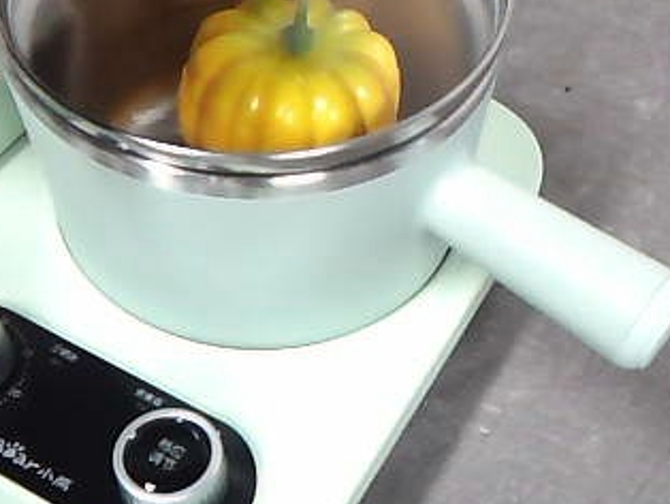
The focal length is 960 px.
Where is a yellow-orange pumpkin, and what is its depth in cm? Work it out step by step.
Pixel: (293, 80)
Edges: (180, 77), (400, 68)
Span in the image = √((400 − 180)² + (77 − 68)²) = 220 px
Real span ≈ 7.8 cm
Distance from the camera = focal length × real span / span in the image = 960 × 7.8 / 220 = 34.0 cm
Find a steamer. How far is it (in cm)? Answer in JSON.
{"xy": [261, 244], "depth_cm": 28.4}
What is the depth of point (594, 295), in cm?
27.7
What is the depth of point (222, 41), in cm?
33.9
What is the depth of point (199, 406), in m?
0.320
